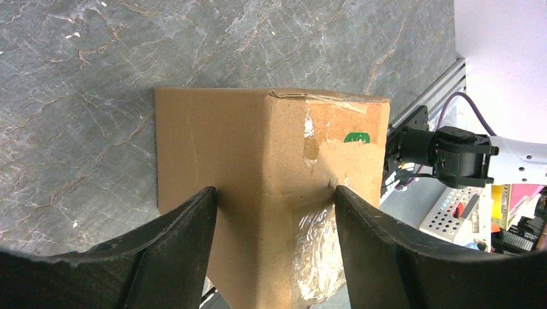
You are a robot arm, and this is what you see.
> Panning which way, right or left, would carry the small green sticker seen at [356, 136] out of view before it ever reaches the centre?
left
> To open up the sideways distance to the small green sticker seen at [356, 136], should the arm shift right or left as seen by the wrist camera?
left
